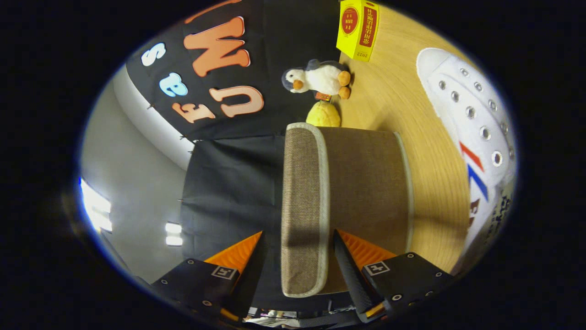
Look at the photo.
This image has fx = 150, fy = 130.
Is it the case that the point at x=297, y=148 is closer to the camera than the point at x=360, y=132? yes
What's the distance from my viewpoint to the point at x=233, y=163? 1143 millimetres
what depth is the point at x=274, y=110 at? 878 millimetres
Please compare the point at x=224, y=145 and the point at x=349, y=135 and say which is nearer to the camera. the point at x=349, y=135
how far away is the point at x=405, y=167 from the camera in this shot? 173 millimetres
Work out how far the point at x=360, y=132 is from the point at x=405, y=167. 87 millimetres
